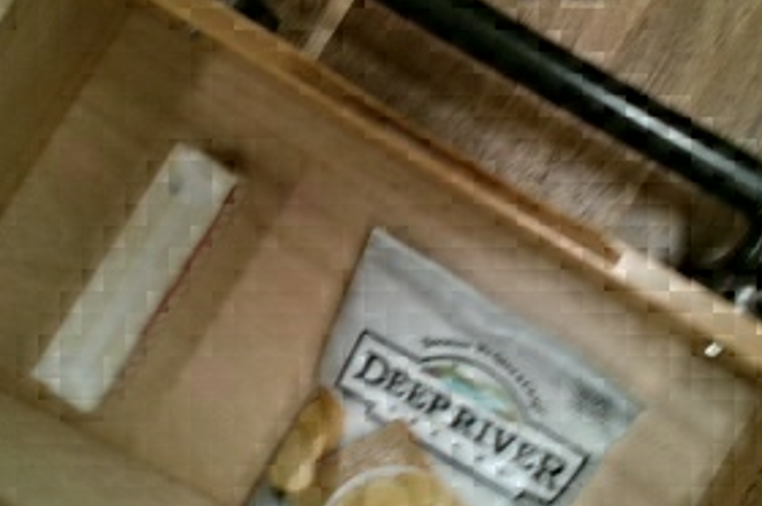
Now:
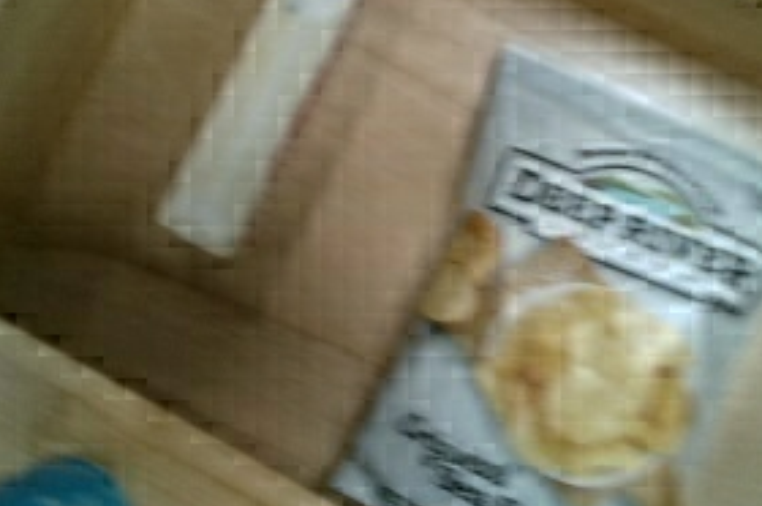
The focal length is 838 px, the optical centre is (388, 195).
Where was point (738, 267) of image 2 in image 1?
[548, 464]
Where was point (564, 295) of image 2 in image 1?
[391, 477]
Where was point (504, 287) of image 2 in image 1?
[339, 465]
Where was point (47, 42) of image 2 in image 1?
out of view
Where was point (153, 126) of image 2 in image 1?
[48, 270]
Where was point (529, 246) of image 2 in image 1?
[367, 427]
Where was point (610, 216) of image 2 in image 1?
[442, 404]
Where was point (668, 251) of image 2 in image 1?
[487, 443]
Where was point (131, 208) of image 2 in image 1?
[21, 344]
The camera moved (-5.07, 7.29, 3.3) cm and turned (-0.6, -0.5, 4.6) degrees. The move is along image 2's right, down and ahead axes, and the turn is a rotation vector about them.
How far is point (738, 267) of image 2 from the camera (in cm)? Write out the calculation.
Same point in image 1: (548, 464)
Lens distortion: small
Without the rotation = (548, 464) rotated by (0.6, 0.5, -4.6) degrees = (576, 441)
Disparity in y = 441 - 267 = 174 px
Pixels from centre = 441 - 195 = 246 px
Depth = (focal length × move down - pixels from centre × move ahead) / disparity = (838 × 7.29 - 246 × 3.3) / 174 = (6109.02 - 811.8) / 174 = 5297.22 / 174 = 30.4 cm
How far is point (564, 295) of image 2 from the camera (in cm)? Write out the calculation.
Same point in image 1: (391, 477)
Lens distortion: small
Without the rotation = (391, 477) rotated by (0.6, 0.5, -4.6) degrees = (420, 466)
Disparity in y = 466 - 295 = 171 px
Pixels from centre = 466 - 195 = 271 px
Depth = (focal length × move down - pixels from centre × move ahead) / disparity = (838 × 7.29 - 271 × 3.3) / 171 = (6109.02 - 894.3) / 171 = 5214.72 / 171 = 30.5 cm
